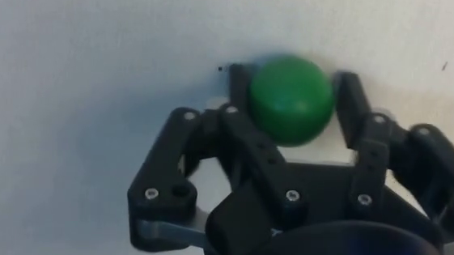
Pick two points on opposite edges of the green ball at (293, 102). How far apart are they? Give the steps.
Real span ≈ 4.1 cm
Edges: (260, 69), (321, 130)
Apparent span = √((321 - 260)² + (130 - 69)²) = 86 px
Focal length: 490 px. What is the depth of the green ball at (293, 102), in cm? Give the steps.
Distance from the camera = focal length · real span / apparent span = 490 · 4.1 / 86 = 23.4 cm
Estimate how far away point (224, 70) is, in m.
0.255
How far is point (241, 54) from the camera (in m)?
0.249
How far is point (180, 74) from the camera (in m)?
0.258
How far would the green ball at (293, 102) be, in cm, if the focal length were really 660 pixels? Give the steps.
Distance from the camera = focal length · real span / apparent span = 660 · 4.1 / 86 = 31.5 cm
